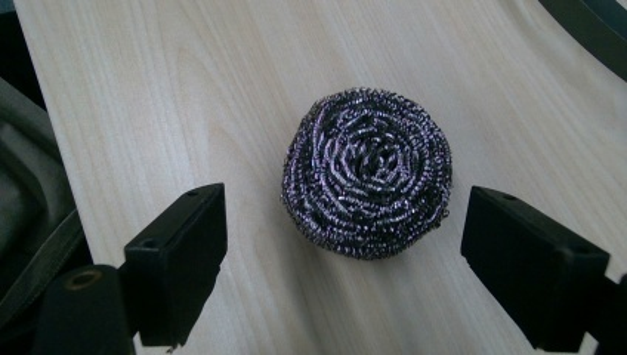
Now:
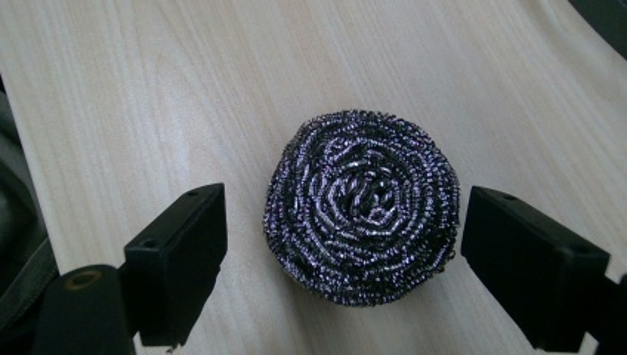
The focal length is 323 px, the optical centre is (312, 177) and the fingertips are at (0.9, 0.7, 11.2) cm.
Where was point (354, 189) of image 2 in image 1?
[363, 153]
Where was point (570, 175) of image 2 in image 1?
[546, 152]
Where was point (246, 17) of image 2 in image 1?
[259, 14]
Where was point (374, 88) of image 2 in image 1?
[375, 76]
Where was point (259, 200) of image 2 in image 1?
[273, 174]
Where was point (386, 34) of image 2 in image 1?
[384, 30]
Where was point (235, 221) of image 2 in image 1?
[252, 195]
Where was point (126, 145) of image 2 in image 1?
[150, 127]
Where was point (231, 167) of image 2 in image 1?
[247, 147]
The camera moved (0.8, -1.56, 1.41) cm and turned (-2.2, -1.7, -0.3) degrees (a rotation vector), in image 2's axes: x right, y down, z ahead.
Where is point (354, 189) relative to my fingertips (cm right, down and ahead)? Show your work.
In image 1: (363, 153)
Lens distortion: small
With the camera's turn undone = (363, 153) rotated by (2.2, 1.7, 0.3) degrees = (373, 141)
Shift in y = 141 - 189 = -48 px
Pixels from centre = 141 - 177 = -36 px
Depth = (focal length * move down - pixels from centre * move ahead) / shift = (323 * (-1.56) - (-36) * 1.41) / (-48) = (-503.88 - (-50.76)) / (-48) = -453.12 / (-48) = 9.4 cm
Right of the camera = (x - centre x) * depth / focal length = (354 - 312) * 9.4 / 323 = 1.2 cm
Down from the camera = (y - centre y) * depth / focal length = (189 - 177) * 9.4 / 323 = 0.3 cm
Offset = (right, down, depth) - fingertips = (1.2, 0.3, 9.4) - (0.9, 0.7, 11.2) = (0.3, -0.4, -1.8) cm
Between the fingers? yes
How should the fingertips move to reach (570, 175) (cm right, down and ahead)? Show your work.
In image 1: (546, 152)
Lens distortion: small
With the camera's turn undone = (546, 152) rotated by (2.2, 1.7, 0.3) degrees = (562, 140)
Shift in y = 140 - 175 = -35 px
Pixels from centre = 140 - 177 = -37 px
Depth = (focal length * move down - pixels from centre * move ahead) / shift = (323 * (-1.56) - (-37) * 1.41) / (-35) = (-503.88 - (-52.17)) / (-35) = -451.71 / (-35) = 12.9 cm
Right of the camera = (x - centre x) * depth / focal length = (570 - 312) * 12.9 / 323 = 10.3 cm
Down from the camera = (y - centre y) * depth / focal length = (175 - 177) * 12.9 / 323 = -0.1 cm
Offset = (right, down, depth) - fingertips = (10.3, -0.1, 12.9) - (0.9, 0.7, 11.2) = (9.4, -0.8, 1.7) cm
Between the fingers? no
